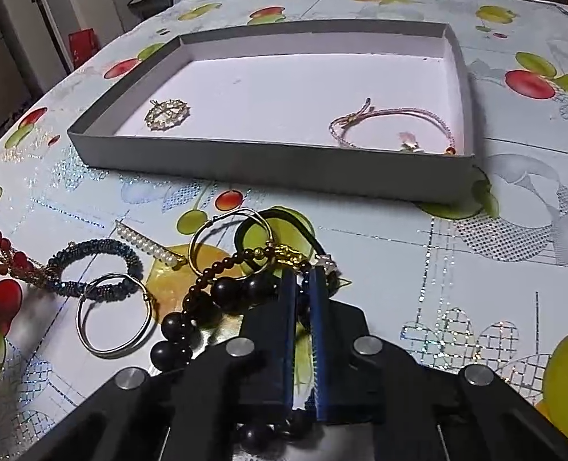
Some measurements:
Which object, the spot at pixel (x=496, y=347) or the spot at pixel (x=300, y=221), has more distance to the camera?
the spot at pixel (x=300, y=221)

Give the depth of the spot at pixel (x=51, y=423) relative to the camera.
approximately 0.133 metres

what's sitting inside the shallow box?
a round sparkly ornament and a pink string bracelet

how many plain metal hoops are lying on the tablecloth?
there are two metal hoops.

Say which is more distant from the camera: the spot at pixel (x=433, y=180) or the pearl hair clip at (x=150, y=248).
the pearl hair clip at (x=150, y=248)

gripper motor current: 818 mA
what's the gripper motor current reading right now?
the gripper motor current is 818 mA.

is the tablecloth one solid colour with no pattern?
no, it's patterned

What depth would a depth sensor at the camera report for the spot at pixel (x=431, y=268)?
approximately 0.159 metres

